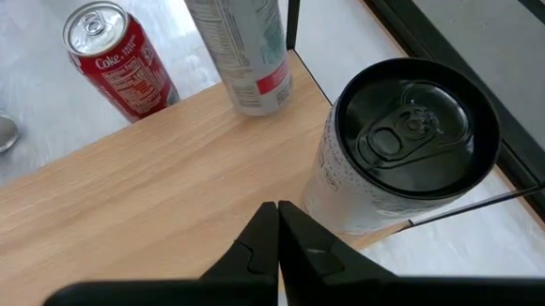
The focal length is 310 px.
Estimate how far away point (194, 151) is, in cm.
28.0
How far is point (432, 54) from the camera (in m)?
0.329
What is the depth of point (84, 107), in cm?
35.8
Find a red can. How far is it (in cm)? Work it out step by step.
Pixel: (112, 54)
Edge pixels: (87, 78), (149, 42)
Size in the image = sqrt((149 - 87)**2 + (78 - 42)**2) = 72 px
Actual size ~ 5.8 cm
Depth = focal length * actual size / size in the image = 310 * 5.8 / 72 = 25.0 cm
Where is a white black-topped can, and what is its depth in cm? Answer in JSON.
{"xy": [409, 148], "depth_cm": 11.0}
